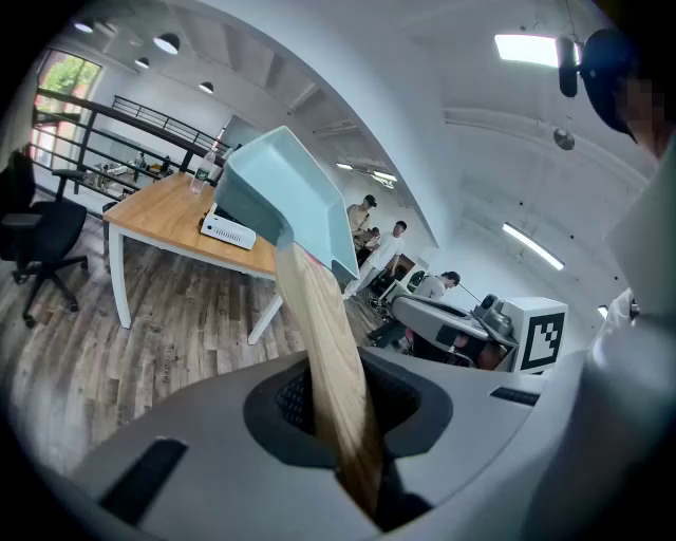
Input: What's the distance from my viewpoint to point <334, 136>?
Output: 4.65 m from the camera.
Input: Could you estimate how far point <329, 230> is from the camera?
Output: Roughly 0.24 m from the viewpoint.
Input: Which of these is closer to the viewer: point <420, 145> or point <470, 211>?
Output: Going with point <420, 145>.
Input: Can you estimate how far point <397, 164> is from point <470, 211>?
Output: About 2.73 m.
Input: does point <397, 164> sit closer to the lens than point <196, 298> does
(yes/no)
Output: No.
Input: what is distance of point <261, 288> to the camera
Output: Depth: 1.71 m.
